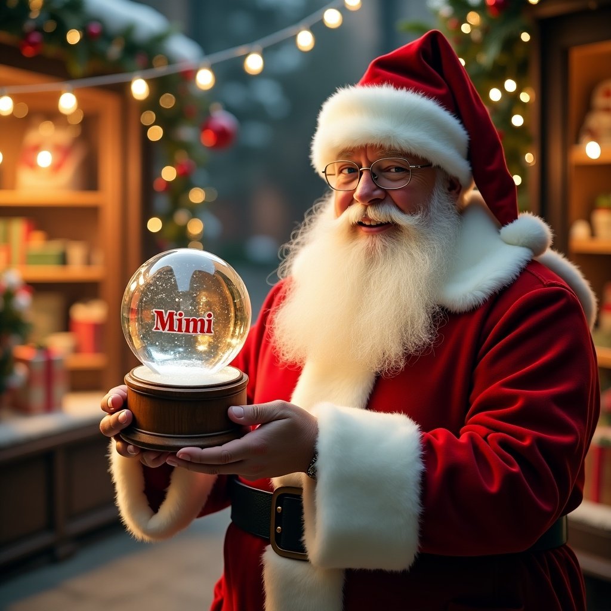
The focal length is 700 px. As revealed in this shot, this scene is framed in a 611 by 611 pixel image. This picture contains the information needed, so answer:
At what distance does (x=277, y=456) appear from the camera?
1189 mm

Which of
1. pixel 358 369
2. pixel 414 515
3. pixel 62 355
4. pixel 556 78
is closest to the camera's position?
pixel 414 515

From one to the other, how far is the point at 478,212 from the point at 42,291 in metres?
3.10

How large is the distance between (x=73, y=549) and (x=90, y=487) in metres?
0.31

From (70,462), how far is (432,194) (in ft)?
8.74

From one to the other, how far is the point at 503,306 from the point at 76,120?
128 inches

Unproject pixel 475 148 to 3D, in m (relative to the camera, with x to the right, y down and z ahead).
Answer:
(0.38, -0.35, 1.58)

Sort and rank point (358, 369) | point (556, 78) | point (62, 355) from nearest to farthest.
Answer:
point (358, 369) < point (556, 78) < point (62, 355)

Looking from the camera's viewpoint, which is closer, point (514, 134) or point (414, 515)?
point (414, 515)

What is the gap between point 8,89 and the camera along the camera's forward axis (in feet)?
10.1

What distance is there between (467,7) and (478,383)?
91.8 inches

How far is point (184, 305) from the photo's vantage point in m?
1.27

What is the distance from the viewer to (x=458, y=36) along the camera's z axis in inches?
126

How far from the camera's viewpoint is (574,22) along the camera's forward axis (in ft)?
9.35

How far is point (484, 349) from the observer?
4.43 feet

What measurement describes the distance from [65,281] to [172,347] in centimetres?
301

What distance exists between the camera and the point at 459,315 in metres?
1.43

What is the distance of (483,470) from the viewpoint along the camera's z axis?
3.94 feet

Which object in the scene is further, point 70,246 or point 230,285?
point 70,246

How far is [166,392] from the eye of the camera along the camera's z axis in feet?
4.00

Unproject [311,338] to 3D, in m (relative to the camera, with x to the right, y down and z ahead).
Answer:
(0.01, 0.07, 1.59)

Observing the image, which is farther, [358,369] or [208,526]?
[208,526]

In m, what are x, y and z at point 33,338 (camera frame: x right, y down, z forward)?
(-1.48, 0.18, 3.82)
